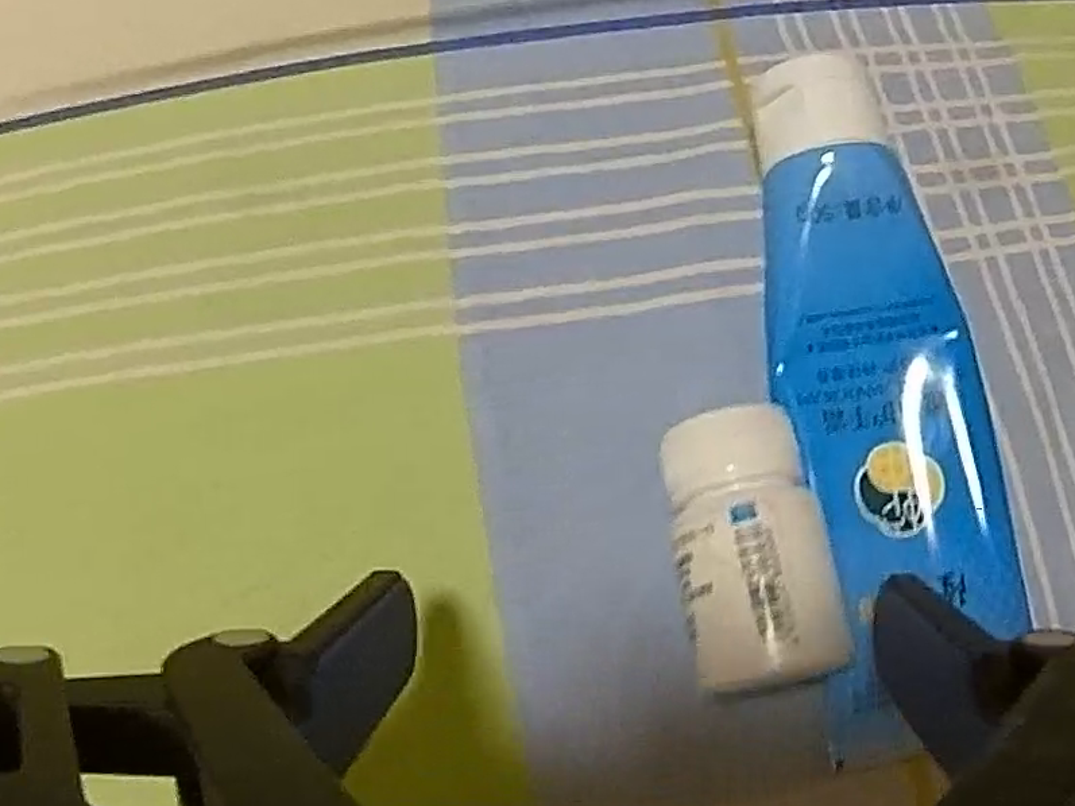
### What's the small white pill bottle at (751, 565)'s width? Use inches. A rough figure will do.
1 in.

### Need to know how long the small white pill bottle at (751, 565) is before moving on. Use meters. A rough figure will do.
0.05 m.

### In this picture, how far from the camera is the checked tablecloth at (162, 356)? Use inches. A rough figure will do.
8 in.

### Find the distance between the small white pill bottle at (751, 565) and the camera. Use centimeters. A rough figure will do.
16 cm.

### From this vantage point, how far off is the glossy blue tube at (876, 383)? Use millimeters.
192 mm.

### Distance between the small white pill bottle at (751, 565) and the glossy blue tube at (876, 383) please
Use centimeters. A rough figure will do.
5 cm.

